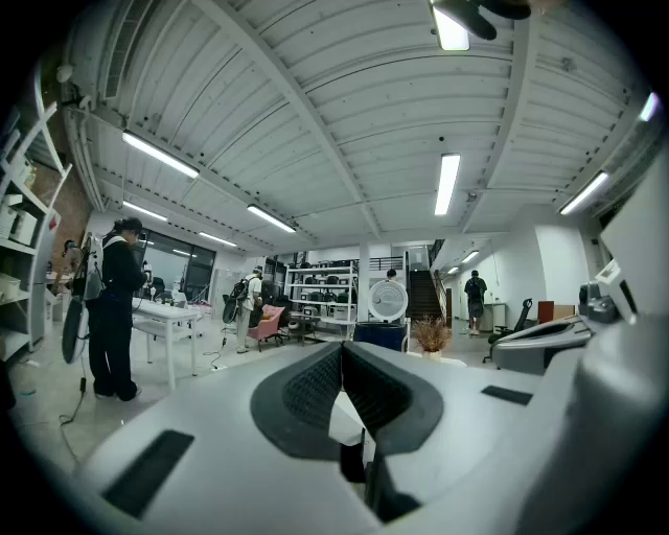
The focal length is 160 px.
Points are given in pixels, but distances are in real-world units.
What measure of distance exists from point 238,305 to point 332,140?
2.895m

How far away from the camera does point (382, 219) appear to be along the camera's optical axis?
131.93 inches

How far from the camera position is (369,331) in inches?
28.45

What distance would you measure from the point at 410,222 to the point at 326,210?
73.72 inches

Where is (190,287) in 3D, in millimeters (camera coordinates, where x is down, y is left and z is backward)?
(726, 4835, -4072)

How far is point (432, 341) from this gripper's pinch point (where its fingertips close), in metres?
0.778

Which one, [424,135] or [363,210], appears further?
[363,210]

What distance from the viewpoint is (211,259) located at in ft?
15.840

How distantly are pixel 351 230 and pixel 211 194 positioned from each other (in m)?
3.242

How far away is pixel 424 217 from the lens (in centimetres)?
309.5

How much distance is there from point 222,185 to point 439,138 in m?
3.175

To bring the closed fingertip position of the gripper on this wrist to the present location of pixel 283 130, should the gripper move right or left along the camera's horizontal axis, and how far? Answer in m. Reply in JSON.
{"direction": "left", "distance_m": 0.632}

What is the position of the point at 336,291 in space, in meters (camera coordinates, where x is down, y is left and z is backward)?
(0.652, 0.046, -4.047)

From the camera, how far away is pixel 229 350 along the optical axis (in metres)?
2.209

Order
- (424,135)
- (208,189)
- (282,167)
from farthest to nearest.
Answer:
(208,189) → (282,167) → (424,135)

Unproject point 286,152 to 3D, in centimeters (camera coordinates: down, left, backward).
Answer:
(-149.8, 66.8, -176.3)

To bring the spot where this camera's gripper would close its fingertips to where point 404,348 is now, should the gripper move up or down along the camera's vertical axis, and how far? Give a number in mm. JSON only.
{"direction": "down", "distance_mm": 353}

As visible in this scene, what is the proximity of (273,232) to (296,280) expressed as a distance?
152.8cm

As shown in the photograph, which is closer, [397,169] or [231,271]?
[397,169]

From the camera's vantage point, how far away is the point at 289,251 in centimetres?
505.2

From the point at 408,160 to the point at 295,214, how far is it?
244.6 cm

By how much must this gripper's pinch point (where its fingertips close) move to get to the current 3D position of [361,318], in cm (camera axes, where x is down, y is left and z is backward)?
(118.0, -53.9, -348.5)

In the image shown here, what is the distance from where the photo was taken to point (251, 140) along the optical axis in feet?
5.008

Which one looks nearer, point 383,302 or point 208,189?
point 383,302

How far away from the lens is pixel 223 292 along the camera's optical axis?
4753mm

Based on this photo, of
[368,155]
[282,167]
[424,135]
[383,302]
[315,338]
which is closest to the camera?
[383,302]

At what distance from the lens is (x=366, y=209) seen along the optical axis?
2745mm
